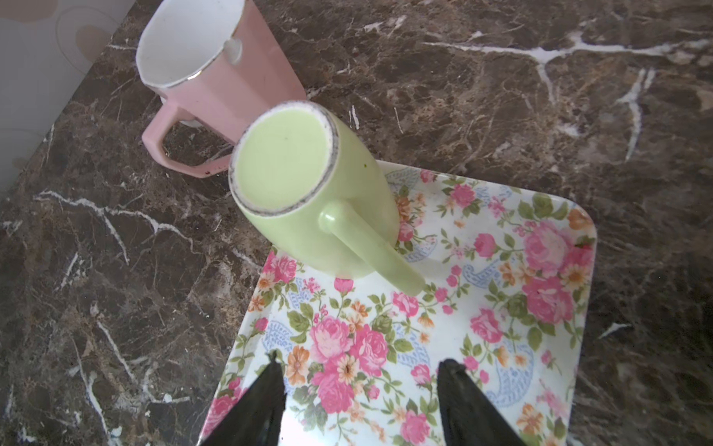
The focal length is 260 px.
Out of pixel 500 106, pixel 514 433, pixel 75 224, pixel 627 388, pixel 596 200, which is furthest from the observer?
pixel 75 224

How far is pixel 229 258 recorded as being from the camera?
0.25m

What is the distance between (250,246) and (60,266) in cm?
26.5

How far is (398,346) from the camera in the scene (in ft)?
0.59

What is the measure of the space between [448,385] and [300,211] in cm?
8.0

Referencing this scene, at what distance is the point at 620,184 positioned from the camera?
172 millimetres

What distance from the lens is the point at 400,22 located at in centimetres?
26.4

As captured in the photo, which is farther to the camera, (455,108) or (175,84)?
(455,108)

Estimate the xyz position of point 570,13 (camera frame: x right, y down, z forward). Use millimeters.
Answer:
(176, -161, 214)

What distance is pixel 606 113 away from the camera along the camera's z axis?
0.19 meters

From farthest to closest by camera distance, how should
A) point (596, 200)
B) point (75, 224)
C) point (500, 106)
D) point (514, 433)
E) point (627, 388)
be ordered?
point (75, 224) → point (500, 106) → point (596, 200) → point (627, 388) → point (514, 433)

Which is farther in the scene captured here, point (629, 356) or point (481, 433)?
point (629, 356)

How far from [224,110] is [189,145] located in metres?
0.17

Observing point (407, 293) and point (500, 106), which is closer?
point (407, 293)

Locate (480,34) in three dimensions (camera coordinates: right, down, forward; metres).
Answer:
(0.110, -0.156, 0.234)

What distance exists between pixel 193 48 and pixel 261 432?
235 mm

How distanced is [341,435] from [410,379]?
0.06 m

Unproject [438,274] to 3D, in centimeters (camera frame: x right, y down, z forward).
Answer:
(5.9, 3.5, 18.6)

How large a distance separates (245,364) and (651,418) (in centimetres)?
25.7

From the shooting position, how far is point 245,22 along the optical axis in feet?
0.50

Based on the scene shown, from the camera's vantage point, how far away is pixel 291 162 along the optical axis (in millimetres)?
123

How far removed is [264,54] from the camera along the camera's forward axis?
0.17 metres

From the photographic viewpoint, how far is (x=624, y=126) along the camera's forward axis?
18.0 centimetres
